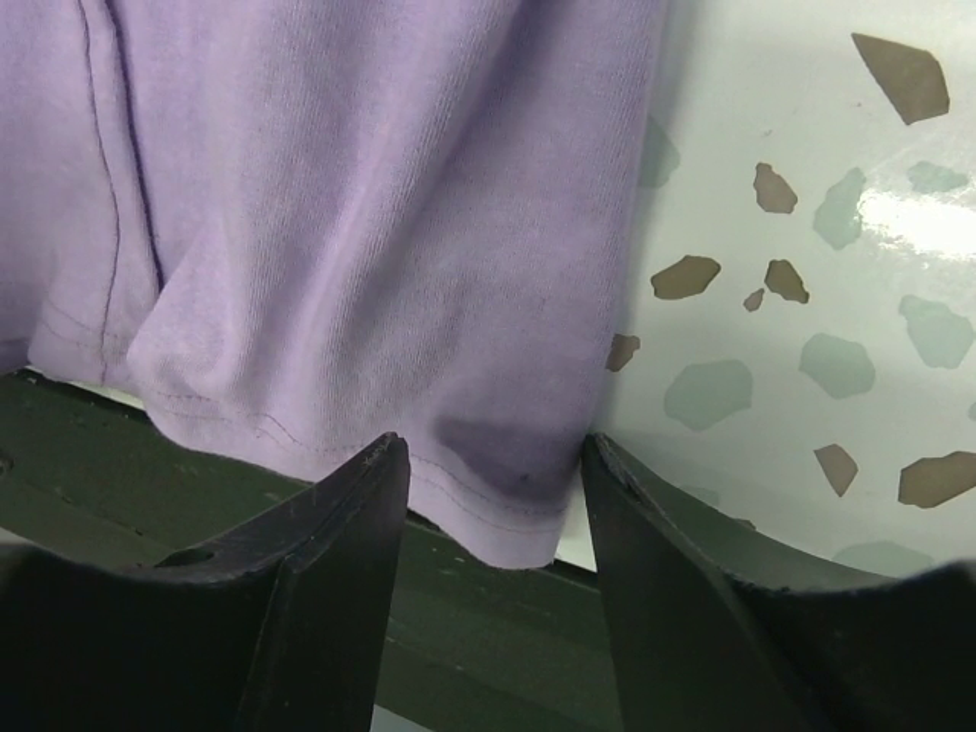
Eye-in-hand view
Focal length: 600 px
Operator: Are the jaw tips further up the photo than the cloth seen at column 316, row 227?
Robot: No.
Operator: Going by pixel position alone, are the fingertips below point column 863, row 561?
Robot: No.
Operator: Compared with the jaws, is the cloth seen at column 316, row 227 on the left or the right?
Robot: Left.
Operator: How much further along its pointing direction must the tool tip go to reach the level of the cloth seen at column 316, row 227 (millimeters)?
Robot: 27 mm.
